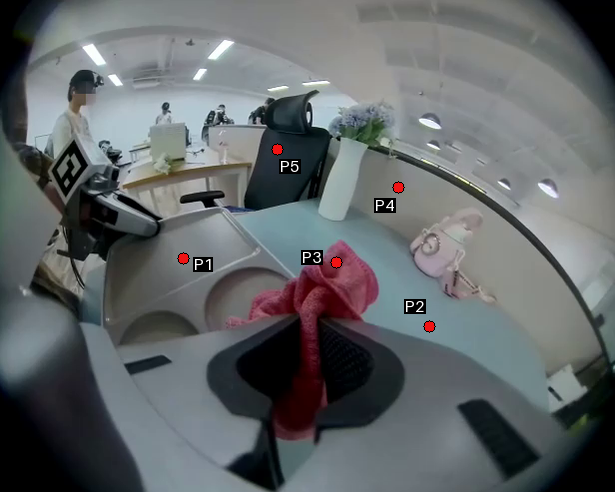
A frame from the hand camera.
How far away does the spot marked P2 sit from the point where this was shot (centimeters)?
about 22.0 cm
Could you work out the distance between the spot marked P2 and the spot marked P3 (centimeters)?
about 28.0 cm
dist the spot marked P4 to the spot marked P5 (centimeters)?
about 52.6 cm
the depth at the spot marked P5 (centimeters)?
about 59.2 cm
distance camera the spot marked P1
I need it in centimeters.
about 16.1 cm
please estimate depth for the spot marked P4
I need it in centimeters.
about 42.6 cm
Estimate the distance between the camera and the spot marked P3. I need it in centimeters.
about 11.0 cm
